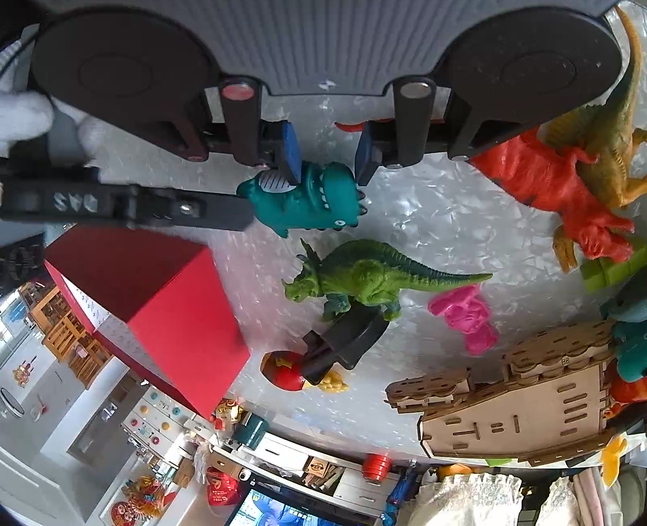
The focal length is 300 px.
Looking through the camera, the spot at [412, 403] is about 20.8 cm away.
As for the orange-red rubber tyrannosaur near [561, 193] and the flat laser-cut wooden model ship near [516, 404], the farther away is the flat laser-cut wooden model ship.
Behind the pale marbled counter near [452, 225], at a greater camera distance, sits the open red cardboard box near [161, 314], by 5.0 cm.
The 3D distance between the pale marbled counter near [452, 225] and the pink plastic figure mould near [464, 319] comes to 6.7 cm.
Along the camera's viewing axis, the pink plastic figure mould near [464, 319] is 18.7 cm out.
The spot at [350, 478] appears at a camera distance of 163.6 cm.
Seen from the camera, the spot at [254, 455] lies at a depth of 184.8 cm.
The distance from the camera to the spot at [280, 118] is 17.0 cm.
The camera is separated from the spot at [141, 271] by 23.8 cm.
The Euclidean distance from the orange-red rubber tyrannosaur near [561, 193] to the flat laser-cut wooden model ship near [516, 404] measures 15.7 cm.
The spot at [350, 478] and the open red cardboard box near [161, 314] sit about 209.8 cm from each other.
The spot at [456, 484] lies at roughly 120.0 cm from the camera.
